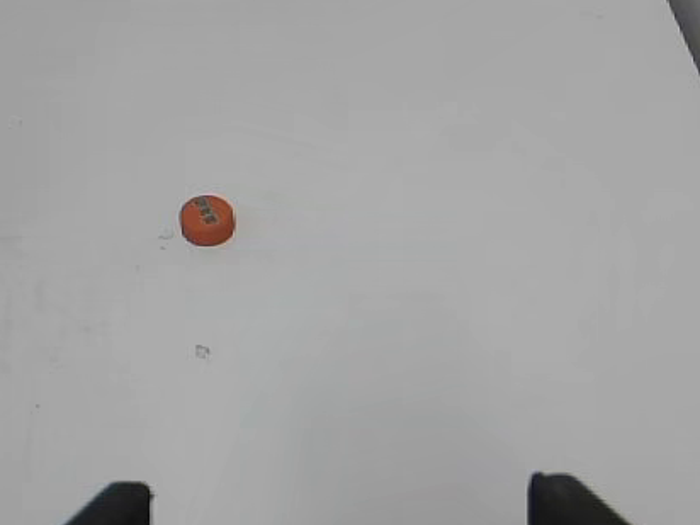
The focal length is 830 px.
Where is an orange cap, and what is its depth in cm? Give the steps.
Pixel: (206, 218)
Opposite edges: (180, 220), (233, 220)
Span in pixels = 233 - 180 = 53 px
Real span ≈ 2.8 cm
Distance = focal length · real span / span in pixels = 830 · 2.8 / 53 = 43.8 cm
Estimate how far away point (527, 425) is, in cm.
39.3
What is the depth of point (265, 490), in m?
0.366
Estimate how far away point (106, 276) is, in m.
0.436
